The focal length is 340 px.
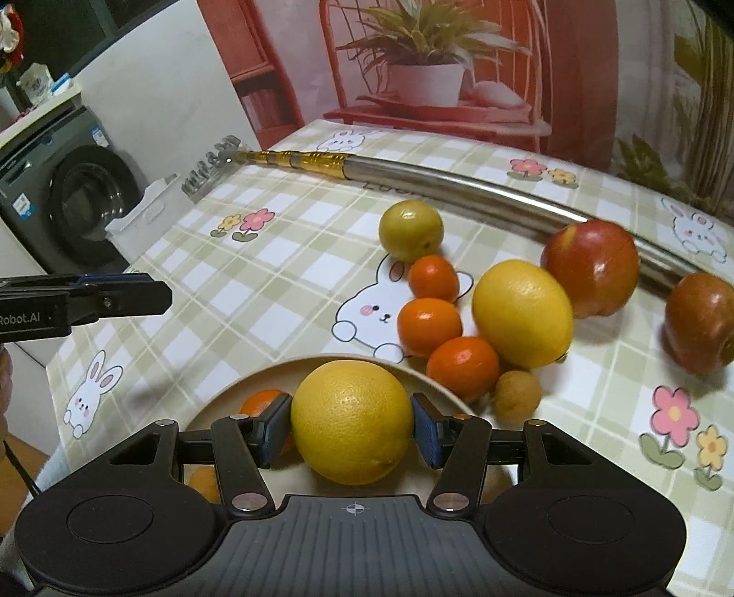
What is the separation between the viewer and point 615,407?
0.505 feet

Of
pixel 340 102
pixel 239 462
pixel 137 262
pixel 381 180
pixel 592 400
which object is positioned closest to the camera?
pixel 239 462

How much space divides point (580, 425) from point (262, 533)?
0.18 m

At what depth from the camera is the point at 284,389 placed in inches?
8.14

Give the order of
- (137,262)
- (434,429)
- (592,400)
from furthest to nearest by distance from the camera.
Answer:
(137,262)
(592,400)
(434,429)

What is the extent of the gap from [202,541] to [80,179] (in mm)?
1542

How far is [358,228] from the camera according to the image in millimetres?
314

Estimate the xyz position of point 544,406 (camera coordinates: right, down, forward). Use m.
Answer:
(0.110, 0.049, 0.172)

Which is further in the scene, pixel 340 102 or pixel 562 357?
pixel 340 102

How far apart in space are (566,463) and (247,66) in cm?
91.9

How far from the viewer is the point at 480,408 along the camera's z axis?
184 millimetres

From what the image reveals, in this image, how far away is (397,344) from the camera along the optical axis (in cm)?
22.9

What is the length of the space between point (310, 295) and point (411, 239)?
94mm

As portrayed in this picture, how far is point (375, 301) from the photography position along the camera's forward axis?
0.840 feet

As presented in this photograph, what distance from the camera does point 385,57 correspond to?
494 mm

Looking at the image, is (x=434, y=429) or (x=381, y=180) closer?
(x=434, y=429)

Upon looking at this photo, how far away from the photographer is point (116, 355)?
0.31 metres

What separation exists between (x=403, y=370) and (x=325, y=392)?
0.07 meters

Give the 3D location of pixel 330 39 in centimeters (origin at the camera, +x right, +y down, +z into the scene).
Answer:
(-4.6, -55.3, 50.3)

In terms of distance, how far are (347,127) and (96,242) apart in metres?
1.02

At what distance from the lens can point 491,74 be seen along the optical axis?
42.6 cm

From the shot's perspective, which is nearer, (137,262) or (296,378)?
(296,378)

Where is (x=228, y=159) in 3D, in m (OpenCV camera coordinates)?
(-0.220, -0.285, 0.525)
